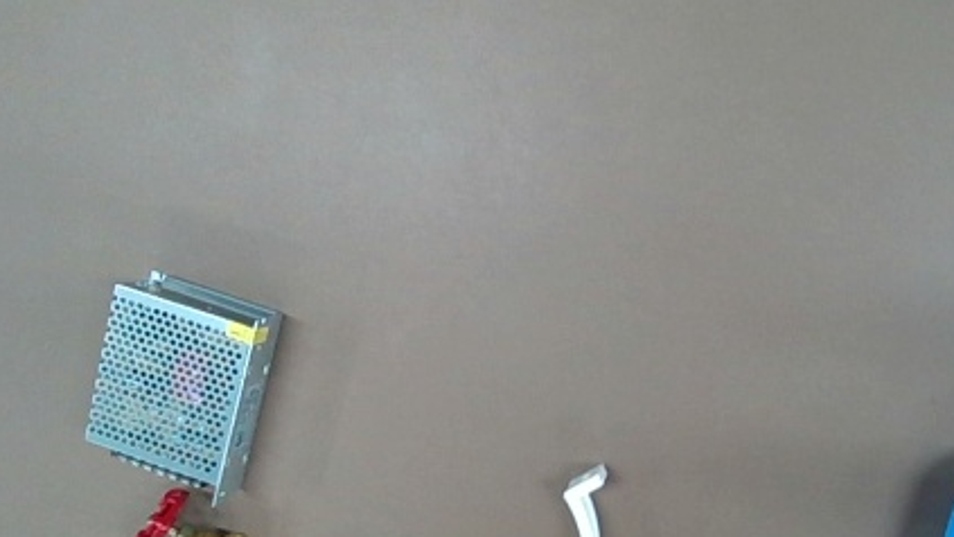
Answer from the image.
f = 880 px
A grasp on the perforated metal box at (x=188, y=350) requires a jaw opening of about 10.6 cm.
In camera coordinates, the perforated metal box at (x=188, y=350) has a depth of 55.7 cm.
